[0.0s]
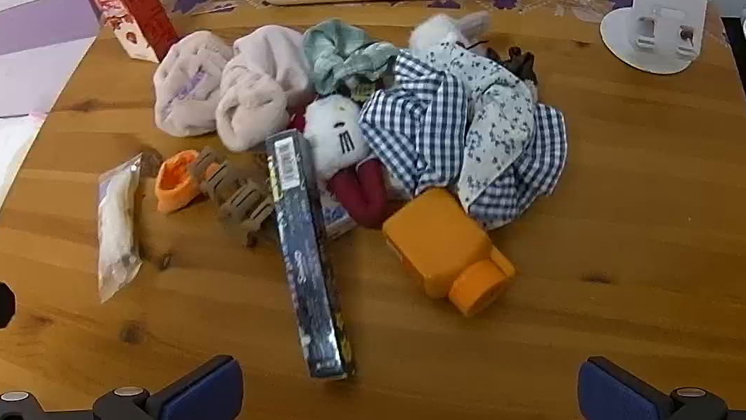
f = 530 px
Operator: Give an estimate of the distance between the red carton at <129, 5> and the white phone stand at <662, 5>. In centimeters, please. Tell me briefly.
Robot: roughly 46.9 centimetres
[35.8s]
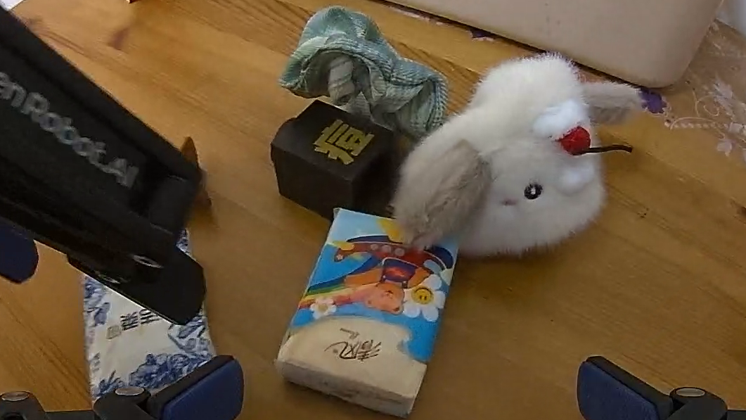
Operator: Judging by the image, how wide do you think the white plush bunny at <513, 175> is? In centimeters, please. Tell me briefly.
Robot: 7.1 centimetres or so.
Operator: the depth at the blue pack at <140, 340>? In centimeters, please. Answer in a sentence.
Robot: It's roughly 17.8 centimetres from the lens.
